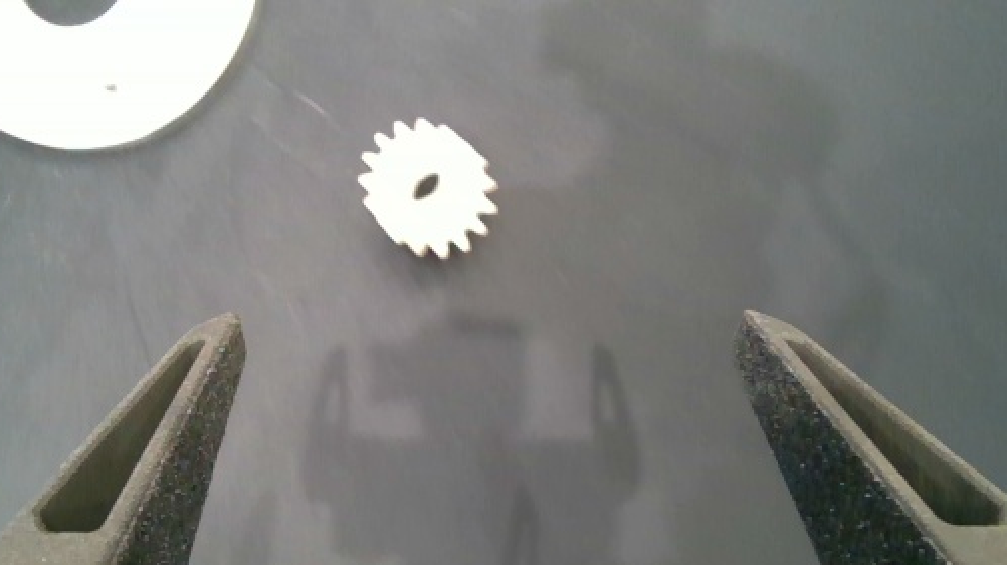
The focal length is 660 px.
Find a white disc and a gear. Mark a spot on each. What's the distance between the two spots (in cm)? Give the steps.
White disc: at (79, 87), depth ≈ 24.1 cm
Gear: at (427, 181), depth ≈ 22.5 cm
Difference across the image ≈ 13.5 cm
Depth difference = 24.1 - 22.5 = 1.6 cm
Distance = √(difference across the image² + depth difference²) = √(13.5² + 1.6²) = 13.6 cm
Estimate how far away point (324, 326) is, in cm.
25.3
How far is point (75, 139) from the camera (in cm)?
24.4
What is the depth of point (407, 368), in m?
0.25
